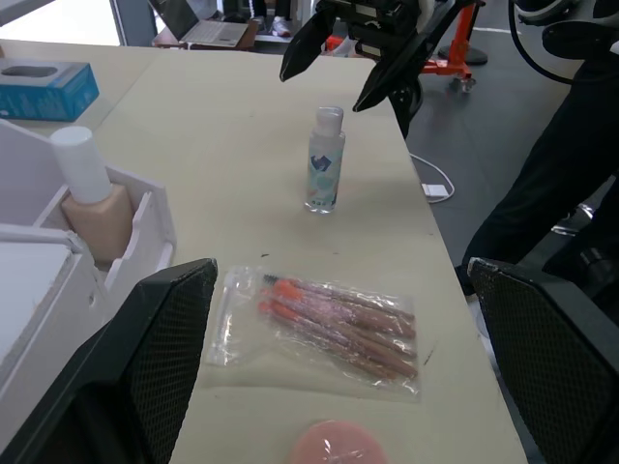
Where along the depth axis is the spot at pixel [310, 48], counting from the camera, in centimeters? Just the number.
32.3

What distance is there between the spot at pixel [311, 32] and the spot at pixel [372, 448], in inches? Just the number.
12.1

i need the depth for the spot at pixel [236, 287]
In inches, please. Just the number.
11.9

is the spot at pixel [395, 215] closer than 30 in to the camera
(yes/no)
yes

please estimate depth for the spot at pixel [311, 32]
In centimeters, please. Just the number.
31.7

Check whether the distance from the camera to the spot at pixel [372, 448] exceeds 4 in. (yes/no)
yes

